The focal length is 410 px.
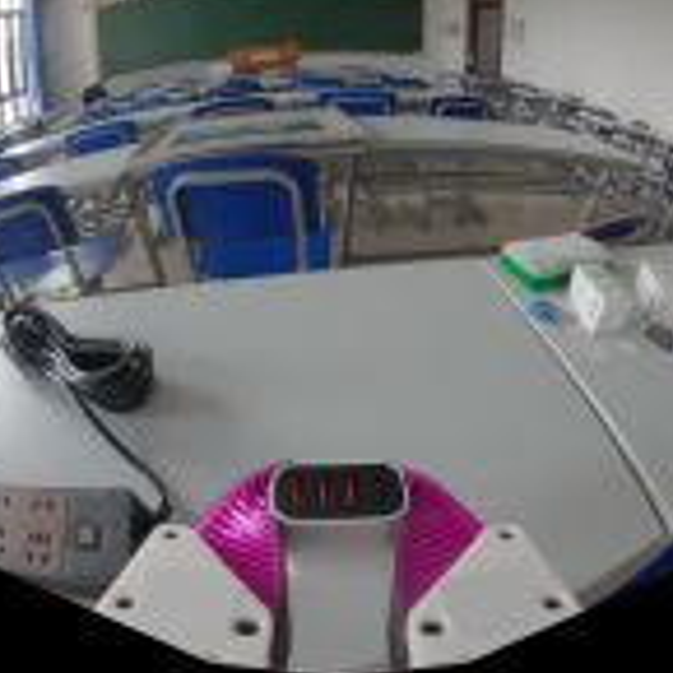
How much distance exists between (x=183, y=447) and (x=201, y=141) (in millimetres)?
968

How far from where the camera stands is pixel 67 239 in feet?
2.96

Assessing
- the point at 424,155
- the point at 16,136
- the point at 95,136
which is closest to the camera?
the point at 424,155

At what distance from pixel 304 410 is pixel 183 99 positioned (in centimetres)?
278.7

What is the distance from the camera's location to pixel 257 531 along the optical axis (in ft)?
0.33

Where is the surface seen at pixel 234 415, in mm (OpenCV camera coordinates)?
(-79, 62, 306)

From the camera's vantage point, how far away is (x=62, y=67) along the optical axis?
430.1 centimetres

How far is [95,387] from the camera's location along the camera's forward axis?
11.05 inches

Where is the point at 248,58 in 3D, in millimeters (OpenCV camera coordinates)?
(-1173, -3619, 4316)

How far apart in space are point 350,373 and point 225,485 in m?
0.14

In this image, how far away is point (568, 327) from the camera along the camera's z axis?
385 mm

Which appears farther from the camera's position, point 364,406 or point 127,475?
point 364,406

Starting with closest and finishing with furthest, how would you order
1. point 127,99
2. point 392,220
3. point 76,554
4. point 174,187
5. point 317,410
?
1. point 76,554
2. point 317,410
3. point 174,187
4. point 392,220
5. point 127,99

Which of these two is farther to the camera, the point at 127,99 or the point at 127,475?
the point at 127,99

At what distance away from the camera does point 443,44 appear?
5.56 meters

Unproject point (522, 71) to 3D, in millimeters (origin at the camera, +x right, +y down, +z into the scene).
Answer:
(2569, -3589, 4262)

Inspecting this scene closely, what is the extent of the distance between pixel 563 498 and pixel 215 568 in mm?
254

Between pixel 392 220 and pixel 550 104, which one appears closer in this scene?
pixel 392 220

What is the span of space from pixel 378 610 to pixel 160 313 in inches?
13.84

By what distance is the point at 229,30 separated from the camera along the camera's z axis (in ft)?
15.64

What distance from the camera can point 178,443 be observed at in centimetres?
28.3

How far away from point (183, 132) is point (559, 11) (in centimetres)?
495.2

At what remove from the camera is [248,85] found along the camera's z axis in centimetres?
240.0
